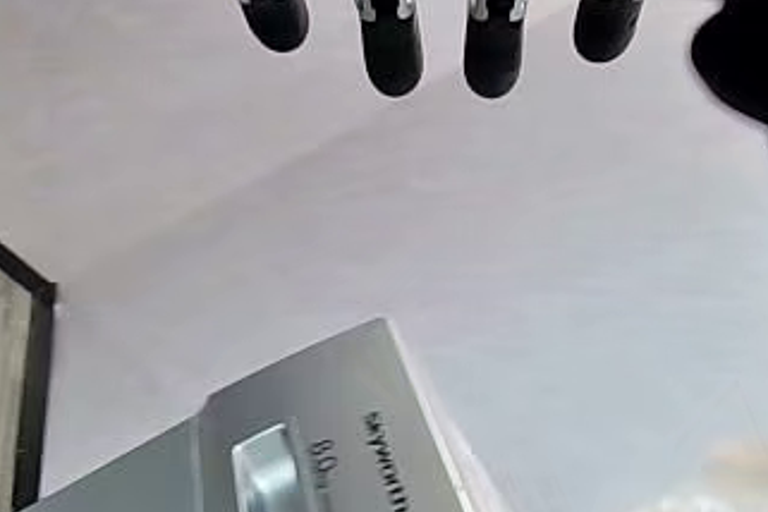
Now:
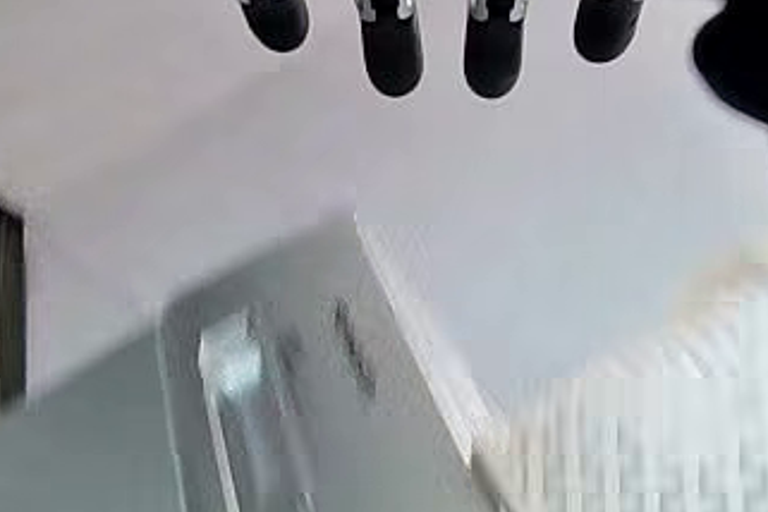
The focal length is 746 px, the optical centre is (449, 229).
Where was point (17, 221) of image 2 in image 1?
[51, 293]
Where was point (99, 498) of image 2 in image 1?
out of view
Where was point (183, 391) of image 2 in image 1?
[213, 494]
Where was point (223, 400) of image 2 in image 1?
[255, 510]
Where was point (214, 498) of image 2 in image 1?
out of view
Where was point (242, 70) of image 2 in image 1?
[280, 156]
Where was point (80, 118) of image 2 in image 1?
[121, 196]
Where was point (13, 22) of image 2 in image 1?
[67, 104]
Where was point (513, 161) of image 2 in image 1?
[542, 256]
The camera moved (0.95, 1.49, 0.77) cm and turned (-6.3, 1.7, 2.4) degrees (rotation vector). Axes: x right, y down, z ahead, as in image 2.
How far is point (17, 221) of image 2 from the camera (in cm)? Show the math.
Match in image 1: (51, 293)
Lens distortion: small
Corrected for the turn = (51, 293) rotated by (6.3, -1.7, -2.4) degrees = (25, 228)
Parallax in x = 25 - 17 = 8 px, too small to triangulate
Estimated depth: about 132.4 cm
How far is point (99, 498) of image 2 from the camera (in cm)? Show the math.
Match in image 1: out of view, so can't triangulate
Estimated depth: about 35.7 cm
